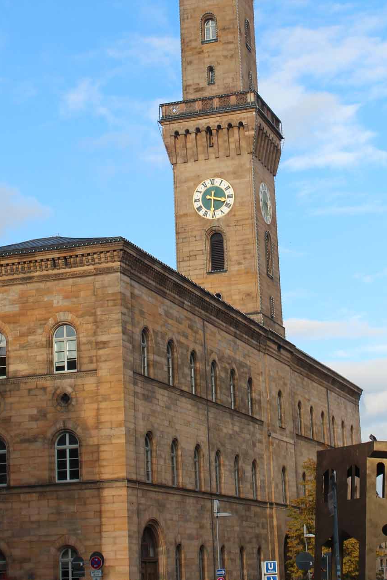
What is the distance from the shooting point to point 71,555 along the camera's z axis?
49.0 meters

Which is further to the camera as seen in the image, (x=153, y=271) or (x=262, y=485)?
(x=262, y=485)

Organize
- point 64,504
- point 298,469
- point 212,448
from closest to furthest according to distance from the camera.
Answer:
point 64,504, point 212,448, point 298,469

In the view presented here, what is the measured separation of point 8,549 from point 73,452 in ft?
15.3

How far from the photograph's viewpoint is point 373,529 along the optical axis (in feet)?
89.8

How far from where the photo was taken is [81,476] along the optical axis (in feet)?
163

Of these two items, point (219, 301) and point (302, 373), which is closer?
point (219, 301)

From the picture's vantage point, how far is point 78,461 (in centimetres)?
4992

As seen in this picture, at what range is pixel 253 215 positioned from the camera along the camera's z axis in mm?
77323

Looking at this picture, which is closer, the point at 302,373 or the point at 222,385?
the point at 222,385

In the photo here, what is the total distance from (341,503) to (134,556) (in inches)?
842

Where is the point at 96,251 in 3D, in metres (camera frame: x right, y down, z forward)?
(-4.10, -1.61, 51.05)

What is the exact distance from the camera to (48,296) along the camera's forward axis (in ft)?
170

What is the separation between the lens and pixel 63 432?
50516mm

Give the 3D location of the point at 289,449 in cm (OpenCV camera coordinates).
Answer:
(582, 968, 7419)

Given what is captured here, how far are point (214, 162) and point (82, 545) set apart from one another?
119ft

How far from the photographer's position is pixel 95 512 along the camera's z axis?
48.9m

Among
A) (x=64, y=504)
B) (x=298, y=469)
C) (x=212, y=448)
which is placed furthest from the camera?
(x=298, y=469)

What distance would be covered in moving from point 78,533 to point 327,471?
20.7 metres

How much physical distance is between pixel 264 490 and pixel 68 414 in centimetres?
2111

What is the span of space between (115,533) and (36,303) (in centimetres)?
1041

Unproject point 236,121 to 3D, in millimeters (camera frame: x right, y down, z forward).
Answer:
(2827, -11001, 78717)

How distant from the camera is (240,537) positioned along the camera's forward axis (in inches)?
2477
